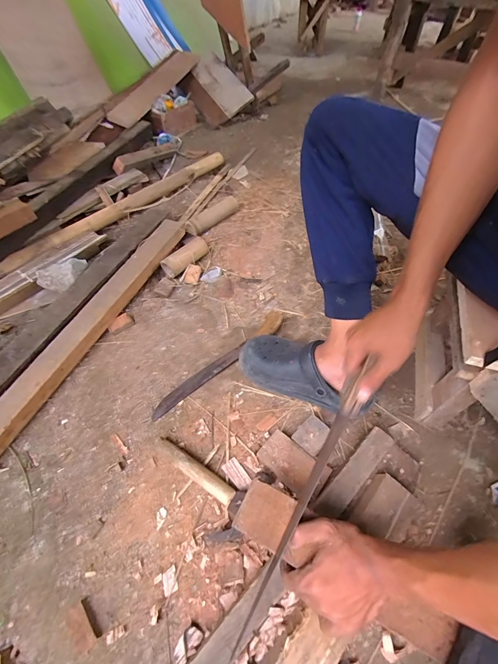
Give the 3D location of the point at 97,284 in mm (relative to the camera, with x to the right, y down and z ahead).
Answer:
(-364, -115, 731)

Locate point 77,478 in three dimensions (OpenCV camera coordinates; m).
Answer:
(-0.304, 0.259, 0.536)

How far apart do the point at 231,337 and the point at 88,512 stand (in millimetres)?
421

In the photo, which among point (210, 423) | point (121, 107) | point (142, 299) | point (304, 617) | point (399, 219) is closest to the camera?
point (304, 617)

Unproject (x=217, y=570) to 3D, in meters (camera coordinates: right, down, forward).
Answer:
(-0.047, 0.363, 0.461)

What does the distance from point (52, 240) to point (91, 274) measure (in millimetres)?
193

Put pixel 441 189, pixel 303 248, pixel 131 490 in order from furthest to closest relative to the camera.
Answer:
pixel 303 248
pixel 131 490
pixel 441 189

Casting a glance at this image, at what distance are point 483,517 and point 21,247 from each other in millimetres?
1171

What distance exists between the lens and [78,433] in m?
0.580

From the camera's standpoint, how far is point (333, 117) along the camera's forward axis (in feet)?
1.568

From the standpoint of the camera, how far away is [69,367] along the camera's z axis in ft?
2.115

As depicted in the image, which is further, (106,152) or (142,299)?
(106,152)

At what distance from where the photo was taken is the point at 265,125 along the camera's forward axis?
4.920 feet

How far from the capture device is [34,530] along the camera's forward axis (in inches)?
19.38

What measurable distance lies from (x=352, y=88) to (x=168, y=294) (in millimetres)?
1953

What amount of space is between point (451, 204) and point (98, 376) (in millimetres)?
677

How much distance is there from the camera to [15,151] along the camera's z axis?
2.847 ft

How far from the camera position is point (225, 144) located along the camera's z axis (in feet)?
4.532

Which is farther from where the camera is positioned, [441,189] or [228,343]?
[228,343]

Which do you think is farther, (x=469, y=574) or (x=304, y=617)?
(x=304, y=617)

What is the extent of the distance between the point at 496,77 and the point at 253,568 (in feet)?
2.137

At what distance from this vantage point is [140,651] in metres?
0.415

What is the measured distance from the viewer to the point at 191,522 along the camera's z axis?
0.496 m
